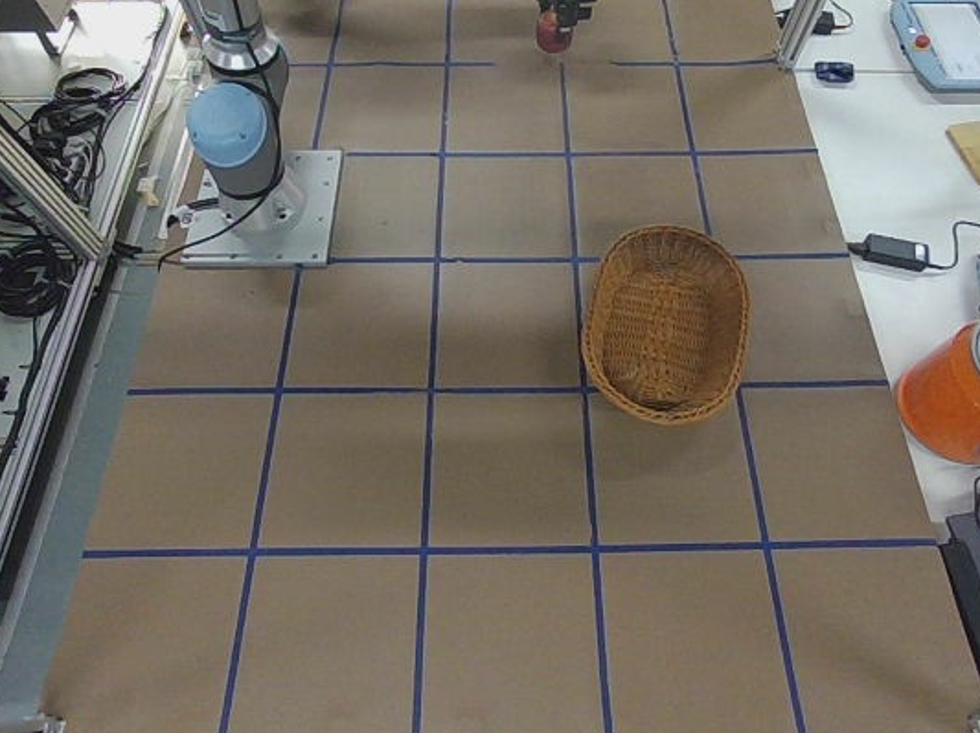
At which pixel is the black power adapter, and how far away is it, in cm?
(881, 250), 125.4 cm
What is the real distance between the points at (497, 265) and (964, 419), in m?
0.739
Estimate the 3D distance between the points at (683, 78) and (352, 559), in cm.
110.3
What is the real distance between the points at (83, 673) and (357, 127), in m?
0.968
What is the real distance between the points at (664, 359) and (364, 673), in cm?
61.1
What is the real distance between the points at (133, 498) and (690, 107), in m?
1.189
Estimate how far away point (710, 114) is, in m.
1.348
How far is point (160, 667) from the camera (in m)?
0.876
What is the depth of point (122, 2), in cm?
251.6
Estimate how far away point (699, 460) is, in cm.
100.6
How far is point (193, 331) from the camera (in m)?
1.118
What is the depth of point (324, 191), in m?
1.242
